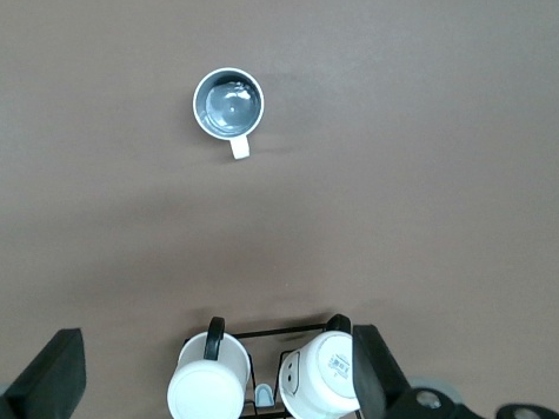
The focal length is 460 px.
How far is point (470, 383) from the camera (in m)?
0.640
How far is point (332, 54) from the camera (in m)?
0.604
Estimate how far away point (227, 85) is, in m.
0.593
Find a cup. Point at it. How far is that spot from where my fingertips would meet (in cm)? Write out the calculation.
Where the fingertips would meet: at (218, 334), depth ≈ 16.4 cm
Cup: at (207, 384), depth ≈ 49.6 cm
Forward = object depth − fingertip depth = 49.6 − 16.4 = 33.2 cm
Right of the fingertips ≈ -3.4 cm
Down from the fingertips ≈ 17.6 cm
Straight-line distance = √(forward² + right² + down²) = √(33.2² + (-3.4)² + 17.6²) = 37.7 cm
